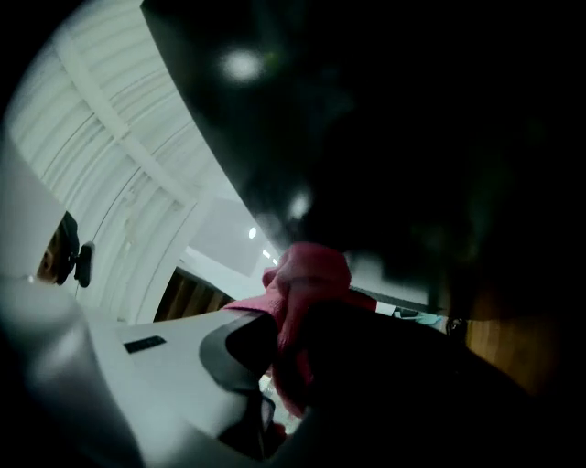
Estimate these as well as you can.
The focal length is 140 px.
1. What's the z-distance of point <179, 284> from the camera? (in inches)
56 in.
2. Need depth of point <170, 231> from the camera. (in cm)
123 cm.
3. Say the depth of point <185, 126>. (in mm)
1162 mm.
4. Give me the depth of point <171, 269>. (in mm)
1274 mm.
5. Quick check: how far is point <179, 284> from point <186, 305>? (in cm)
39 cm.
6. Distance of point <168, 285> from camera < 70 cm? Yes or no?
No.
